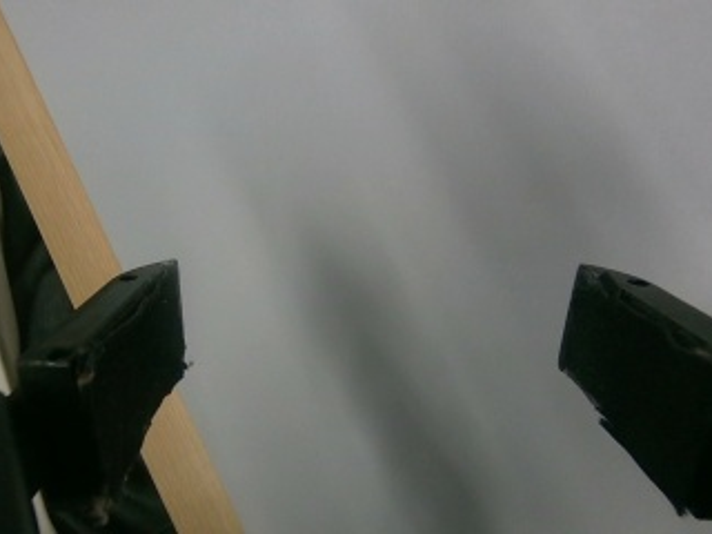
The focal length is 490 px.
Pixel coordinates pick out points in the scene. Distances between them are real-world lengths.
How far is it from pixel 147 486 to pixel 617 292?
0.546 ft

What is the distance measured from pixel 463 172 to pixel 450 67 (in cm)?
3.7

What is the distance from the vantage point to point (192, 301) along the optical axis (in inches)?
6.60

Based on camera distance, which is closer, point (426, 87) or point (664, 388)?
point (664, 388)

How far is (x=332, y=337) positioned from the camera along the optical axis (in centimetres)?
16.5

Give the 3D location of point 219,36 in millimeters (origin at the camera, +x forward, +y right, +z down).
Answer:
(171, -50, -83)

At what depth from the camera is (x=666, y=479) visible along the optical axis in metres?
0.073

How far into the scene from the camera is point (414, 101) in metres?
0.168

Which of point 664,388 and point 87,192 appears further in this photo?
point 87,192

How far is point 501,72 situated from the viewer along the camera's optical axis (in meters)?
0.167

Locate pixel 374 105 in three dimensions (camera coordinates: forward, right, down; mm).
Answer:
(168, 6, -56)

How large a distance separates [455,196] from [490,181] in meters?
0.013

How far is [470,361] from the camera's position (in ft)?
0.534

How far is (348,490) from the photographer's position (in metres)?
0.163

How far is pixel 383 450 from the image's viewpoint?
0.163 m

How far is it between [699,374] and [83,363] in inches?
3.05

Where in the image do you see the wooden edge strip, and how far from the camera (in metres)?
(63, 223), 0.171 metres
